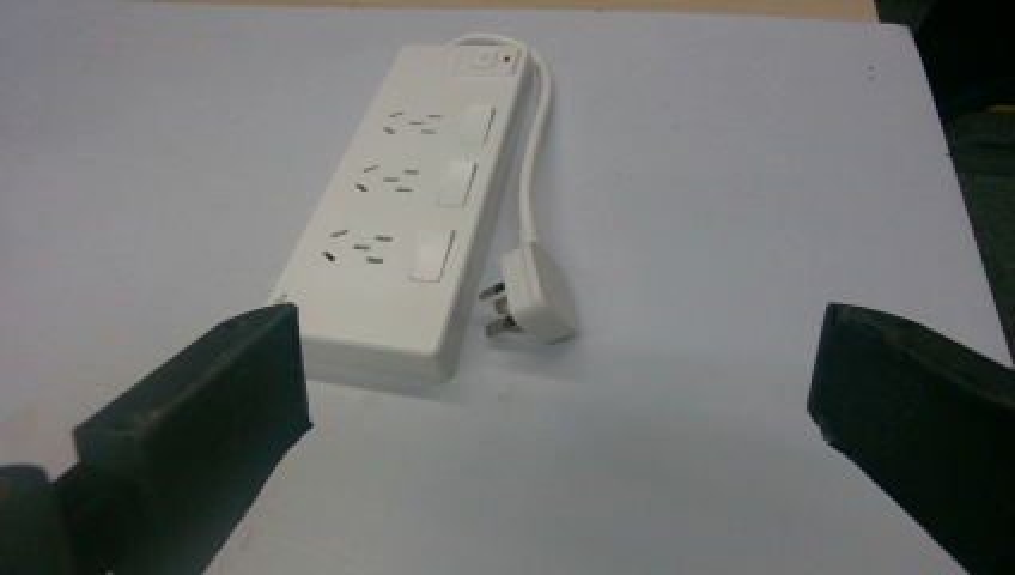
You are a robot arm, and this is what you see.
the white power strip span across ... 3.5 inches
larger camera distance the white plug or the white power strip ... the white power strip
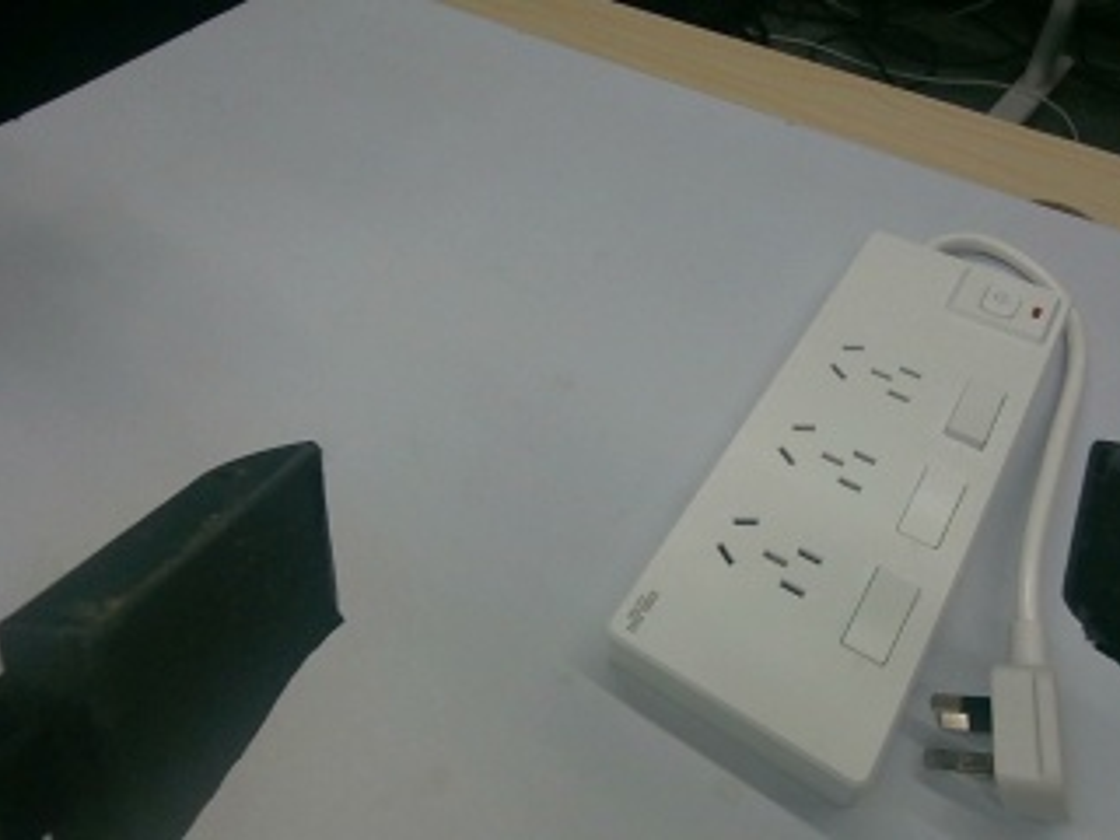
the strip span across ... 3.3 inches
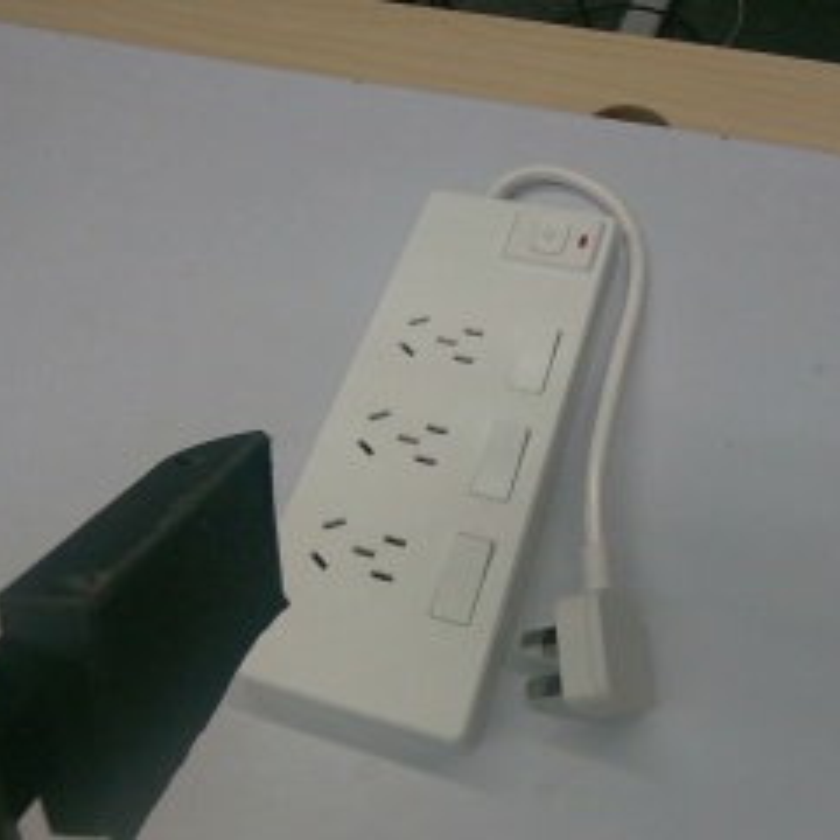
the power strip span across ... 3.3 inches
